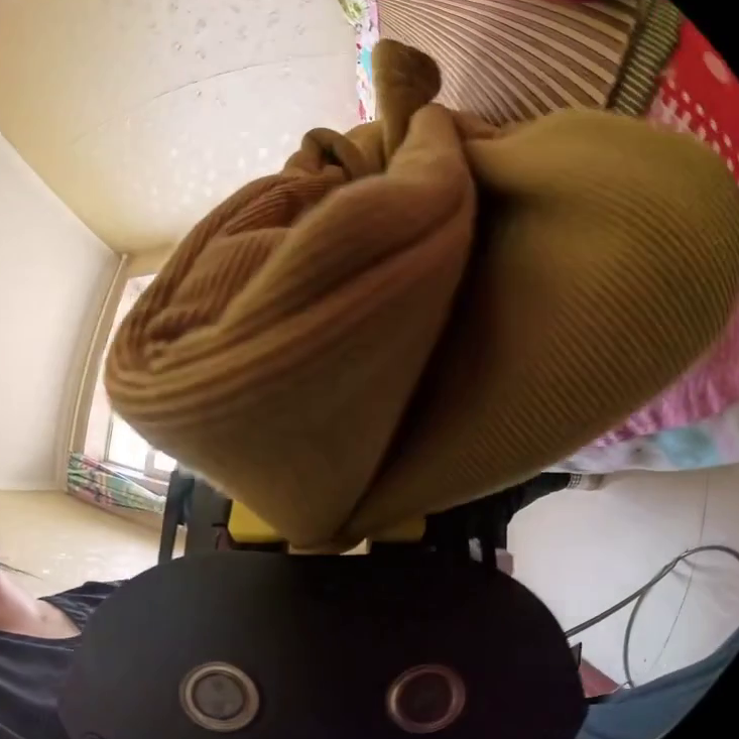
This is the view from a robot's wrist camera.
lens-to-point at (220,125) distance	1.22 m
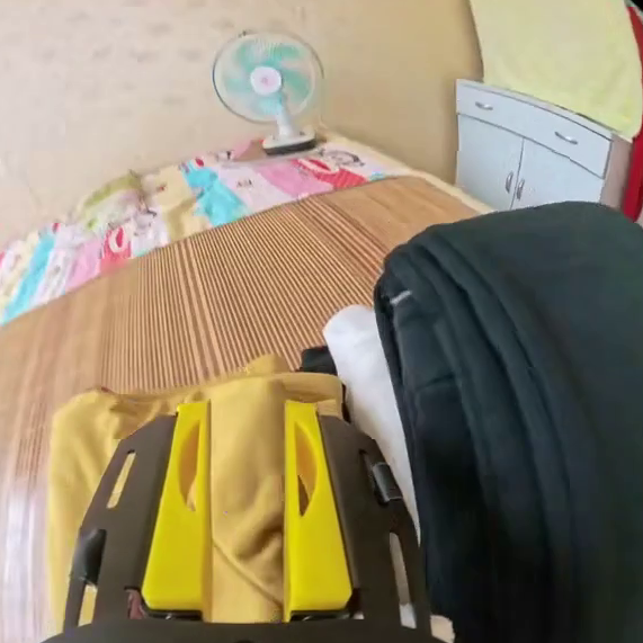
lens-to-point at (179,216) distance	0.89 m
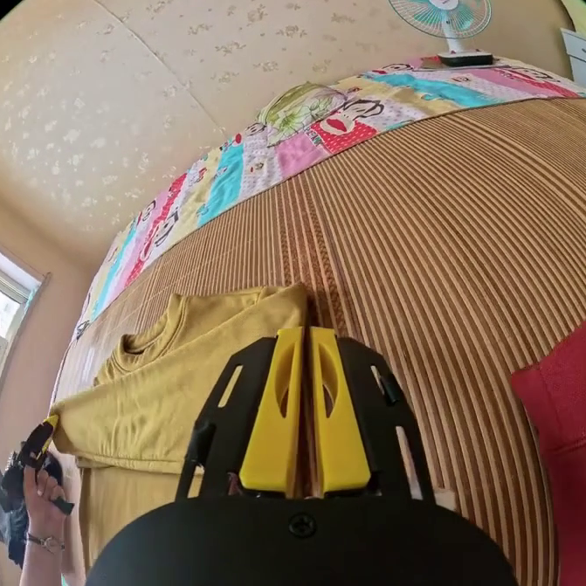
lens-to-point at (255,168) distance	0.69 m
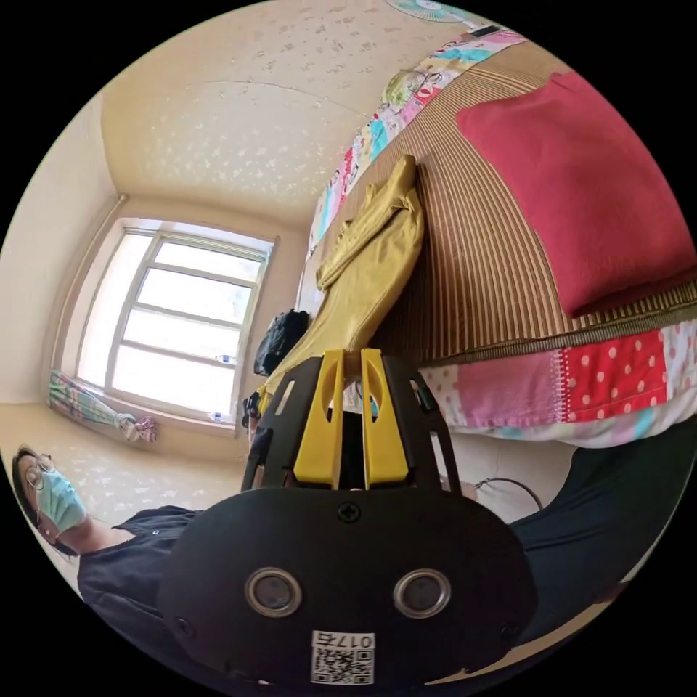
lens-to-point at (380,238) distance	0.45 m
